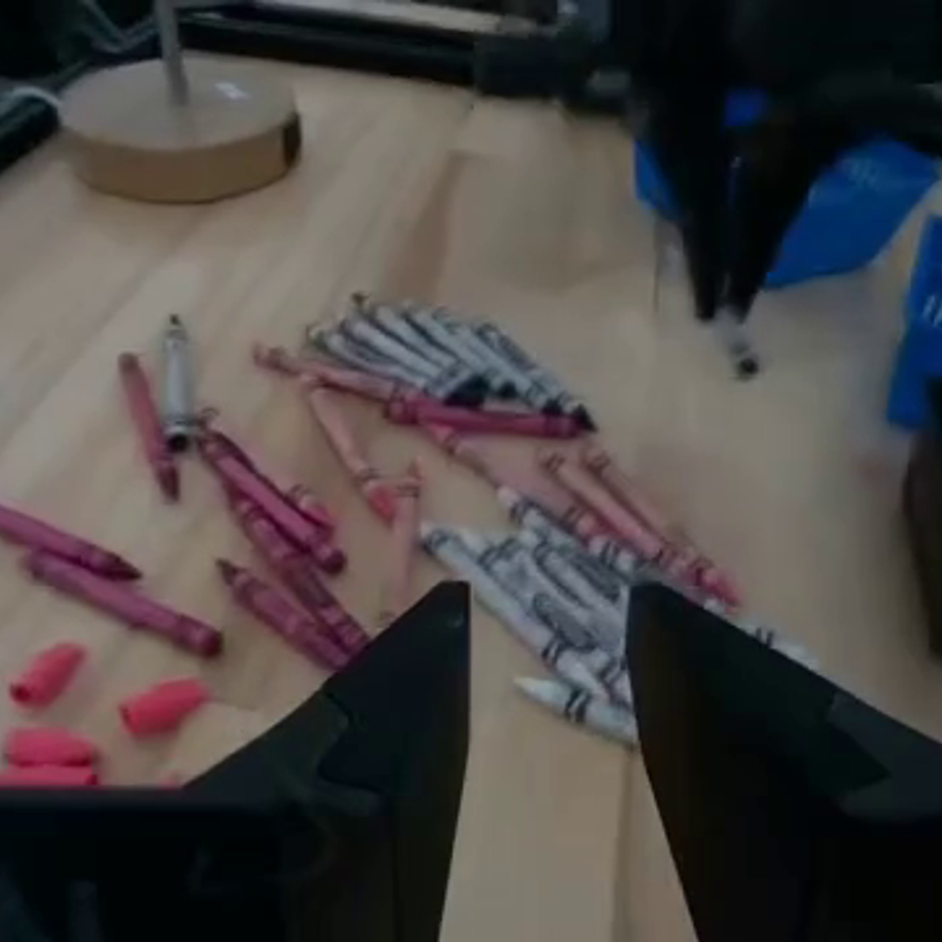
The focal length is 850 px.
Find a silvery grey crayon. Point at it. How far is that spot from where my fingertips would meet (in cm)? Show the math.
Where the fingertips would meet: pixel (557, 626), depth ≈ 11.0 cm
Silvery grey crayon: pixel (440, 537), depth ≈ 31.4 cm
Ahead = object depth - fingertip depth = 31.4 - 11.0 = 20.4 cm
Right of the fingertips ≈ -2.4 cm
Down from the fingertips ≈ 0.3 cm
Distance = sqrt(ahead^2 + right^2 + down^2) = sqrt(20.4^2 + (-2.4)^2 + 0.3^2) = 20.5 cm
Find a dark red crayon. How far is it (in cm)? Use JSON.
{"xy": [51, 571], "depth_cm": 28.8}
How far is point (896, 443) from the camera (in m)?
0.382
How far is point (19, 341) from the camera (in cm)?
38.6
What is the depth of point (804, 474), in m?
0.363
